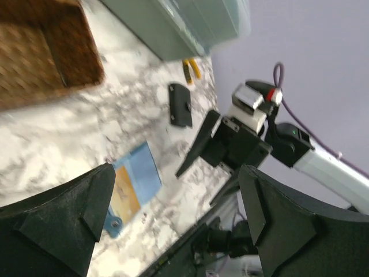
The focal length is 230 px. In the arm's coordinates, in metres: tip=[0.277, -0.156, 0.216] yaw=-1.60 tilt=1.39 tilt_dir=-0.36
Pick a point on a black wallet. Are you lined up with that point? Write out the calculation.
Black wallet: at (180, 104)
Spot straight below the gripper: (14, 186)
Gap right in the picture ≈ 0.308 m
Gap up in the picture ≈ 0.234 m
Picture right, in the arm's axes = (cos(yaw), sin(yaw)) = (cos(-1.60), sin(-1.60)) = (-0.029, -1.000)
Picture up, in the arm's axes = (-sin(yaw), cos(yaw)) = (1.000, -0.029)
Move = gap right × picture right + gap up × picture up = 0.308 × (-0.029, -1.000) + 0.234 × (1.000, -0.029) = (0.225, -0.315) m
Target = tip + move = (0.277, -0.156) + (0.225, -0.315) = (0.502, -0.471) m
Distance to move = √(0.225² + (-0.315)²) = 0.387 m
Lined up (within 0.02 m)? 0.387 ≥ 0.02, so no
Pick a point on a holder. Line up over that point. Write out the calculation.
Holder: at (141, 173)
Spot straight below the gripper: (14, 186)
Gap right in the picture ≈ 0.209 m
Gap up in the picture ≈ 0.048 m
Picture right, in the arm's axes = (cos(yaw), sin(yaw)) = (cos(-1.60), sin(-1.60)) = (-0.029, -1.000)
Picture up, in the arm's axes = (-sin(yaw), cos(yaw)) = (1.000, -0.029)
Move = gap right × picture right + gap up × picture up = 0.209 × (-0.029, -1.000) + 0.048 × (1.000, -0.029) = (0.042, -0.210) m
Target = tip + move = (0.277, -0.156) + (0.042, -0.210) = (0.319, -0.366) m
Distance to move = √(0.042² + (-0.210)²) = 0.214 m
Lined up already (within 0.02 m)? 0.214 ≥ 0.02, so no
